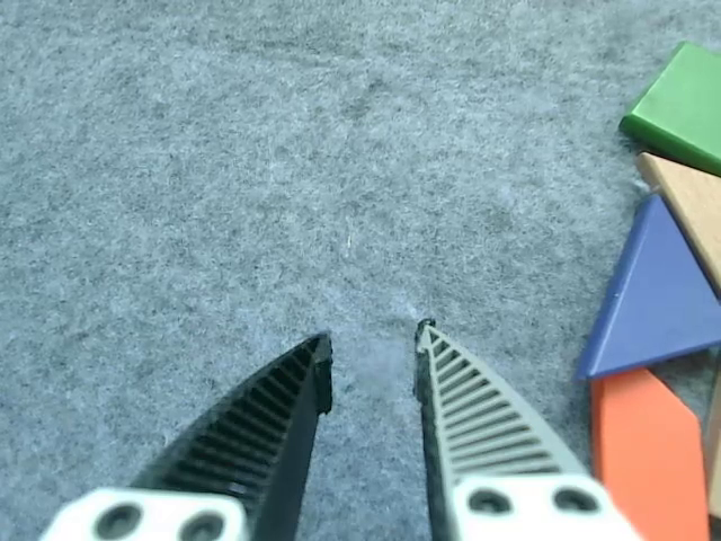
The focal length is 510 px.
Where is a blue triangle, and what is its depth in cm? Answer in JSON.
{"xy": [659, 315], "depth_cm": 13.8}
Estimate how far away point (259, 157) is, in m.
0.192
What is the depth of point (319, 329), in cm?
16.5
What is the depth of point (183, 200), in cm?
19.2
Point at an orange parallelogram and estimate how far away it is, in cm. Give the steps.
Location: (647, 434)
Edges: (593, 461), (702, 452)
Apparent size = √((702 - 593)² + (461 - 452)²) = 109 px
Real size ≈ 2.7 cm
Distance from the camera = focal length × real size / apparent size = 510 × 2.7 / 109 = 12.6 cm
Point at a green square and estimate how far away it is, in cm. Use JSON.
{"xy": [674, 117], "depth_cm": 15.8}
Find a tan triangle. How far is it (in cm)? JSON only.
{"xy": [692, 192], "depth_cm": 15.0}
